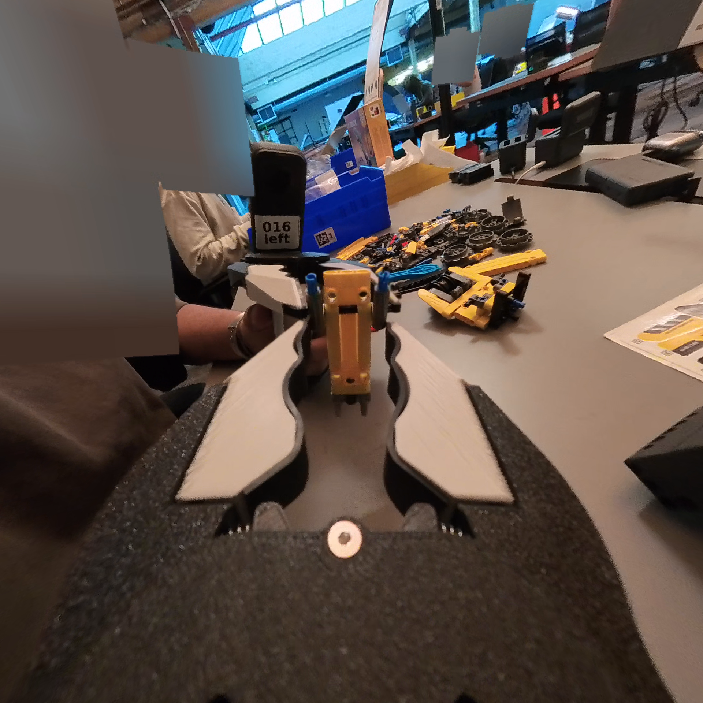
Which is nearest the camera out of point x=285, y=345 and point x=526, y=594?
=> point x=526, y=594
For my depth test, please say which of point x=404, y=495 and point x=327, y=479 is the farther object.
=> point x=327, y=479
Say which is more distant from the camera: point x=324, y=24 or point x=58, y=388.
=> point x=324, y=24
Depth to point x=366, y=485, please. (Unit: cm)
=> 19.5 cm
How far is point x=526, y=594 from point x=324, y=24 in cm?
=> 740.4 cm
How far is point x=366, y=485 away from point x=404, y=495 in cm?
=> 13.1 cm
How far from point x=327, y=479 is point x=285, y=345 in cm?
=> 13.4 cm
